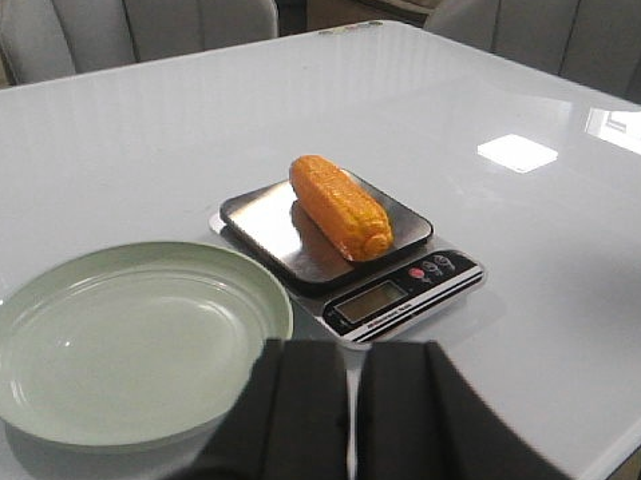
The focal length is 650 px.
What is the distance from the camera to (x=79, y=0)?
1149 millimetres

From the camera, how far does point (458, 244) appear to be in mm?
588

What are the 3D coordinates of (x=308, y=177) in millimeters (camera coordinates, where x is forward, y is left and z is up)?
(530, 10, 51)

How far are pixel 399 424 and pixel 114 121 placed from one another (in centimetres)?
75.8

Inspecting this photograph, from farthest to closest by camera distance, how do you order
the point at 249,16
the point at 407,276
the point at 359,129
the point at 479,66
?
1. the point at 249,16
2. the point at 479,66
3. the point at 359,129
4. the point at 407,276

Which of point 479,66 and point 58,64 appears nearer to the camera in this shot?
point 479,66

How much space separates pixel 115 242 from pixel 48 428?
0.702 ft

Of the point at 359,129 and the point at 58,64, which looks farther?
the point at 58,64

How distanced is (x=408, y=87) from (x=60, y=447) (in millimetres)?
682

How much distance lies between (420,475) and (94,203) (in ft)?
1.959

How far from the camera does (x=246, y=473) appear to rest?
0.077 meters

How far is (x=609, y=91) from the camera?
43.60 inches

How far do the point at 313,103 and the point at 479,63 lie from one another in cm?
31.1

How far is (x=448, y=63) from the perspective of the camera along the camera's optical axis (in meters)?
1.000

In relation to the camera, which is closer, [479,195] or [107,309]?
[107,309]

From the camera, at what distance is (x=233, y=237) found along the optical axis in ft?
1.797

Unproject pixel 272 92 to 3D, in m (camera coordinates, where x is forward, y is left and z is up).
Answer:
(0.874, 0.064, 0.195)

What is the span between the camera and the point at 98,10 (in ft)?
3.856

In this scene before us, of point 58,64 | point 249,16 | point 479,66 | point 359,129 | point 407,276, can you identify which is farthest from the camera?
point 249,16

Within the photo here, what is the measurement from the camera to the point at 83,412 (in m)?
0.410

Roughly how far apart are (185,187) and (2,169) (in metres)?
0.188

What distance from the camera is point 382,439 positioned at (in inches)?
3.39

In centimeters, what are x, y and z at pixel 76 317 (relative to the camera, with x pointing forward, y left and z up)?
(48.0, 17.3, -5.5)
